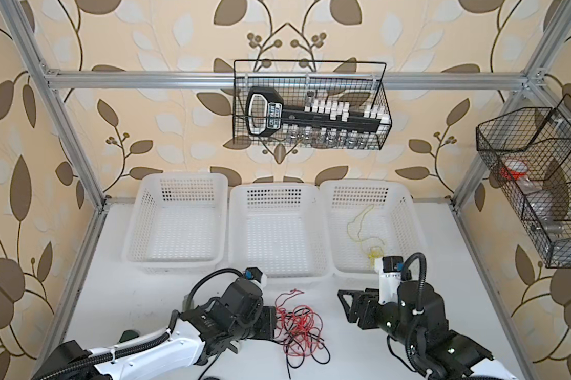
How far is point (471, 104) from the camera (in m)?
1.00
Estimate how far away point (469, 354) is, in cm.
57.4
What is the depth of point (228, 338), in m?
0.64
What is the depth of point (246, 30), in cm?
85.9
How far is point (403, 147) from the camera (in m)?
1.10
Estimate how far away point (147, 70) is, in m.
0.94
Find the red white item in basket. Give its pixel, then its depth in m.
(515, 169), 0.819 m
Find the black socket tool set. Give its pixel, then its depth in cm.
(328, 121), 83.7 cm
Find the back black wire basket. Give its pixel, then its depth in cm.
(307, 105), 83.1 cm
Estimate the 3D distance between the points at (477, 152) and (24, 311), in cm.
114.2
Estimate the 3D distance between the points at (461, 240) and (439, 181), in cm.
20.3
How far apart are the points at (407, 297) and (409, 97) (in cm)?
61.9
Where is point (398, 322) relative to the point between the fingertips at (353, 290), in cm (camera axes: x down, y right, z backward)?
3.1, 3.3, 17.0
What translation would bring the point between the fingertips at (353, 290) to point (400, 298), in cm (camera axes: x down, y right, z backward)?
-1.4, 2.4, 20.1
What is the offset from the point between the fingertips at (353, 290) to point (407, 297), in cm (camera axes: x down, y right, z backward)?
-1.6, 3.6, 20.3
